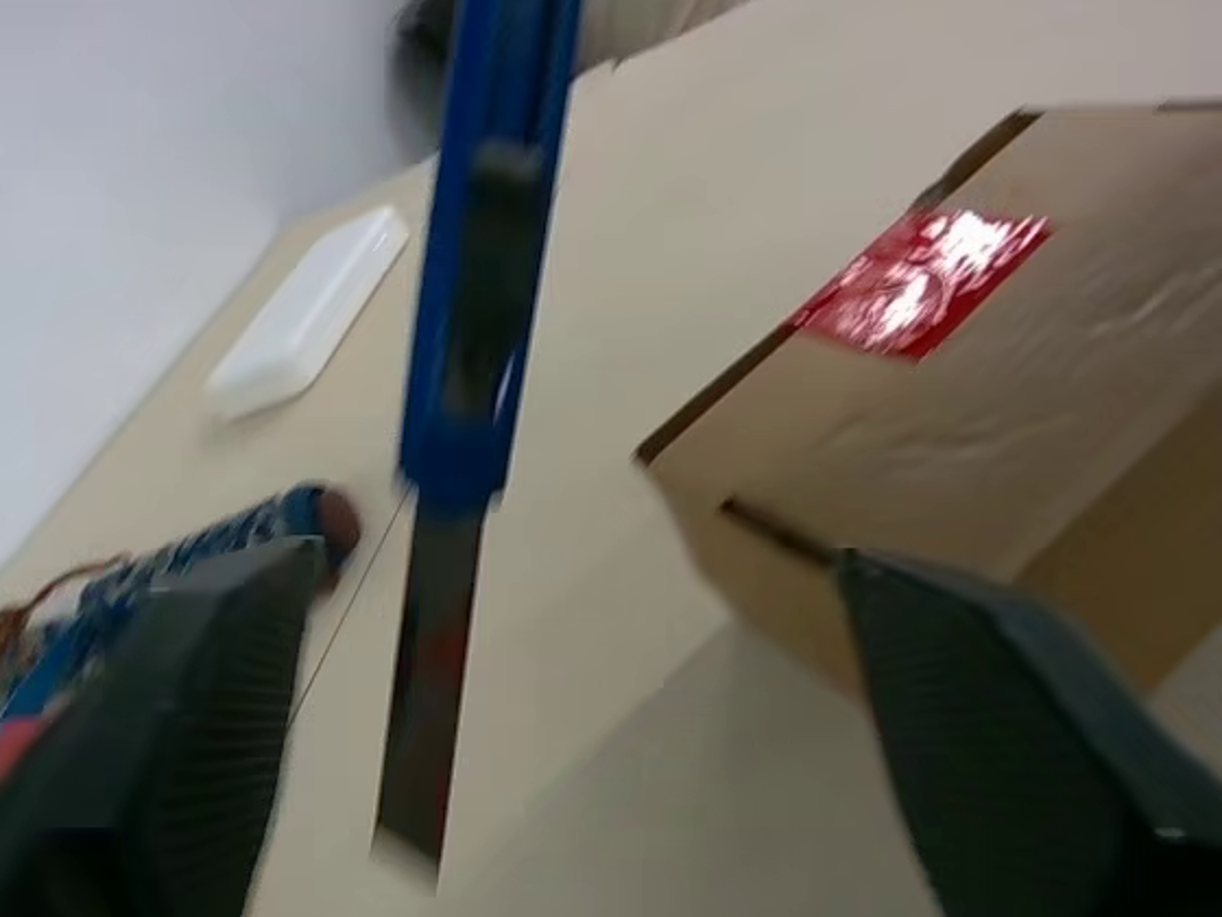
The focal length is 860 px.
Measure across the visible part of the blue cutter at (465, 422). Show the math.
Real size ≈ 1.3 cm
Edges: (405, 415), (513, 429)
Size in pixels = √((513 - 405)² + (429 - 415)²) = 109 px
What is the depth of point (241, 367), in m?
0.582
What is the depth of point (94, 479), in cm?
68.0
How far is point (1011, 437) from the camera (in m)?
0.163
